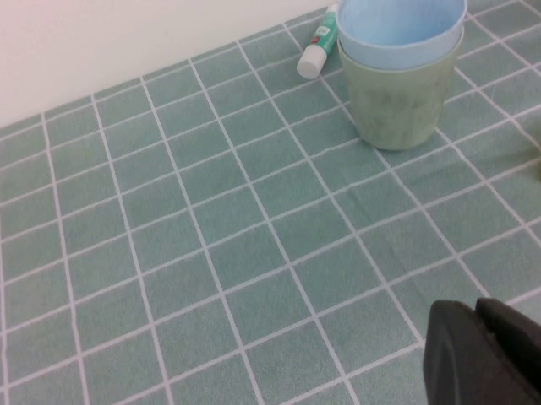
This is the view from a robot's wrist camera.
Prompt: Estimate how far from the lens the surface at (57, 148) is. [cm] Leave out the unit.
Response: 45.6

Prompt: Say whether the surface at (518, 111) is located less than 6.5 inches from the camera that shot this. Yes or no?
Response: No.

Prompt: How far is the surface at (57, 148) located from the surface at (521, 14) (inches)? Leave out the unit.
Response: 16.8

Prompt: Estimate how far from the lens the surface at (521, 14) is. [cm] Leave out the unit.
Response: 45.8

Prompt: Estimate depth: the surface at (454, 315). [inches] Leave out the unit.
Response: 4.0

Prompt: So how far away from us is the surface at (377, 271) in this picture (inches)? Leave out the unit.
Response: 12.8

